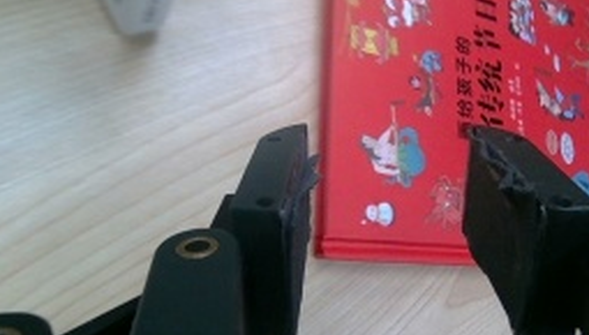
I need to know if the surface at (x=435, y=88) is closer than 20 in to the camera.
Yep.
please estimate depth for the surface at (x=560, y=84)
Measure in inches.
Approx. 10.7 in.
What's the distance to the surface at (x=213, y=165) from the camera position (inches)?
Approx. 7.9 in.
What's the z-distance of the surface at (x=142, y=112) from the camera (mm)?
Approx. 194 mm.
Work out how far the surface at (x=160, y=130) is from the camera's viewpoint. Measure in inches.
Approx. 7.7 in.
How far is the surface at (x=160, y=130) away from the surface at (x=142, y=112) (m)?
Approx. 0.010 m.
